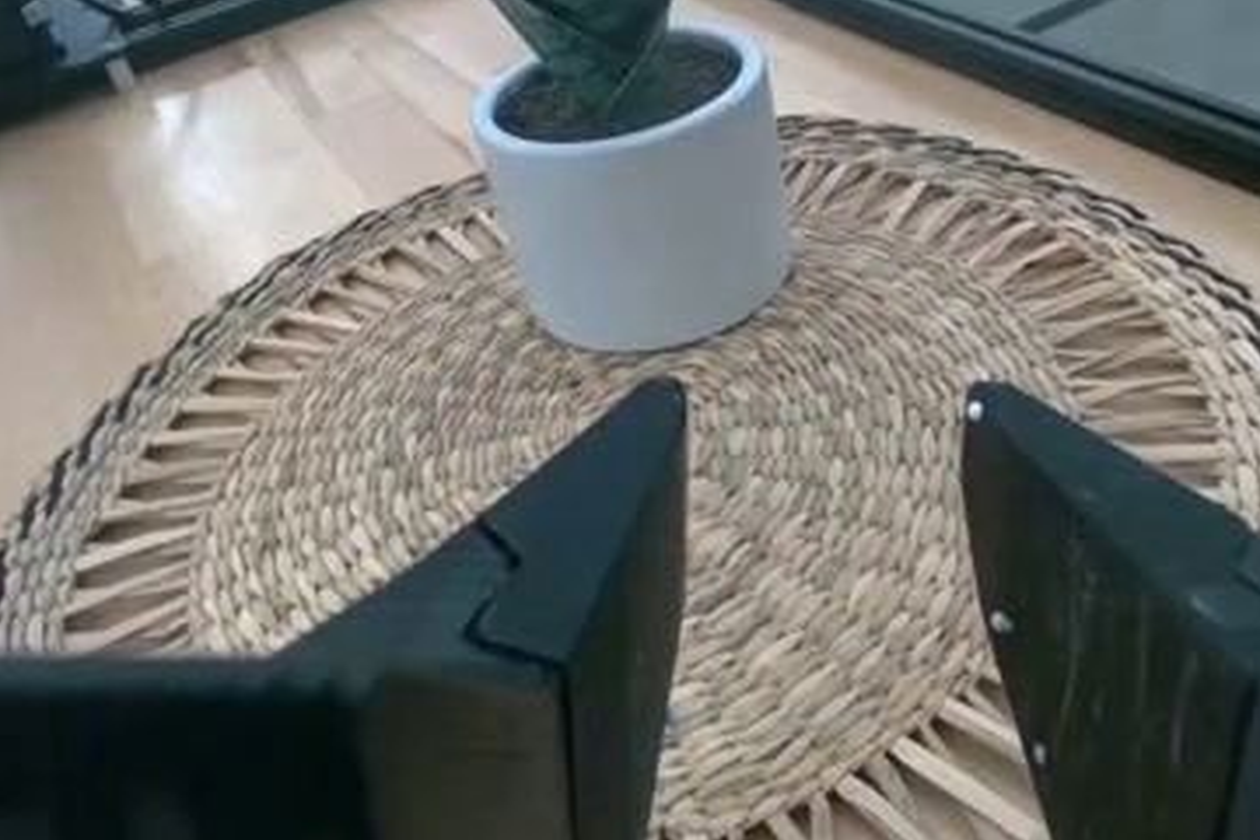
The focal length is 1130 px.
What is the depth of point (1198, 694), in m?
0.064
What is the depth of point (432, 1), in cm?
70.2
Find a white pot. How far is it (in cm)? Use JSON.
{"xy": [645, 215], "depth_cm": 34.0}
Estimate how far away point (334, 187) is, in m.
0.512
